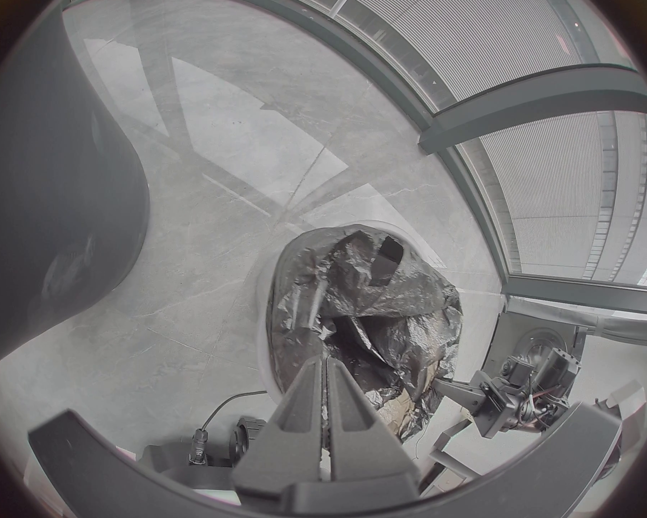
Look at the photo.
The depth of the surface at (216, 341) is 31.8 cm.
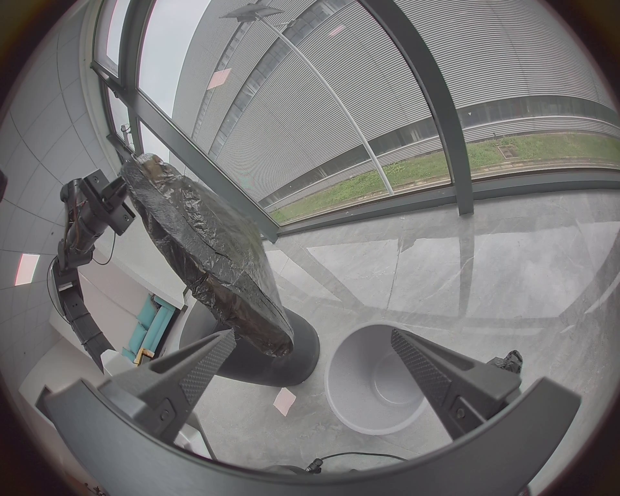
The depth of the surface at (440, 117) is 33.9 cm.
